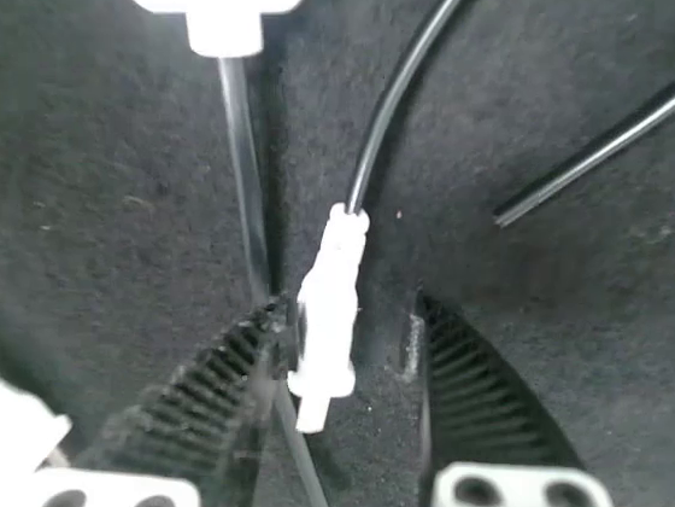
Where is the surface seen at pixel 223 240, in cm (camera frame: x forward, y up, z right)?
(12.3, 0.3, -2.6)

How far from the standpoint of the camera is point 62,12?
10.1cm

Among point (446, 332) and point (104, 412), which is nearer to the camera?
point (446, 332)

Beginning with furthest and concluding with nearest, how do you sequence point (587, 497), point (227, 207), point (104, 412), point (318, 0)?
1. point (104, 412)
2. point (227, 207)
3. point (318, 0)
4. point (587, 497)

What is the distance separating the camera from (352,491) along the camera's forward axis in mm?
164

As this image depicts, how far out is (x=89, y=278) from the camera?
0.129m

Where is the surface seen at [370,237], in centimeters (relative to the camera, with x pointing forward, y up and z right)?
(12.2, 0.4, 0.7)

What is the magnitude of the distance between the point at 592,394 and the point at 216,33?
0.124 metres

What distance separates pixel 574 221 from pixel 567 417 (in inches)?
2.30

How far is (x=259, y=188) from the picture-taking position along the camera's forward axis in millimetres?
116

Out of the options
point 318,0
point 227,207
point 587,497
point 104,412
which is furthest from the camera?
point 104,412

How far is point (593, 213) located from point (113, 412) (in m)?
0.130

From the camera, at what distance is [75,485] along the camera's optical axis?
7.6 cm

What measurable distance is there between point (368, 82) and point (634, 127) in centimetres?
5.3

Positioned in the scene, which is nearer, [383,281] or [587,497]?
[587,497]

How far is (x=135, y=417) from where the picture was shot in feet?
0.303

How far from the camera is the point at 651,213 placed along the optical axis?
0.118 metres

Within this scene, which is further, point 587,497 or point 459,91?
point 459,91

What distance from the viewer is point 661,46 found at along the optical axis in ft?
0.332

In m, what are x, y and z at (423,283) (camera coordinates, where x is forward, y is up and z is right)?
(0.128, -0.007, 0.020)

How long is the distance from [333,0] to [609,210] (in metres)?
0.072

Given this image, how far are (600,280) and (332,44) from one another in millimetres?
80

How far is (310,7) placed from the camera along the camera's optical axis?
99 millimetres
